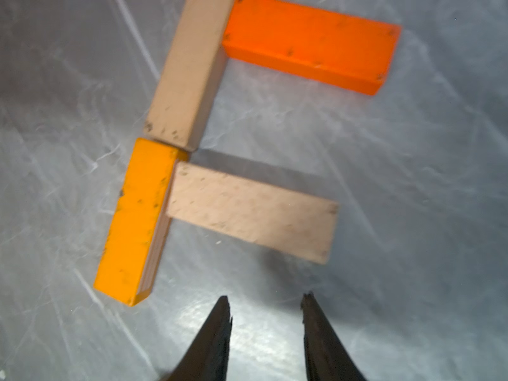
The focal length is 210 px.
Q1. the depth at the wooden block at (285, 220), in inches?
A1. 4.2 in.

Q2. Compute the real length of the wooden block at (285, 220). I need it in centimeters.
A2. 8.8 cm.

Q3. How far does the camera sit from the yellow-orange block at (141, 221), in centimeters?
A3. 12.1 cm.

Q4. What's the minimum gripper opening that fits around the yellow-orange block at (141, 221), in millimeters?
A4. 31 mm.

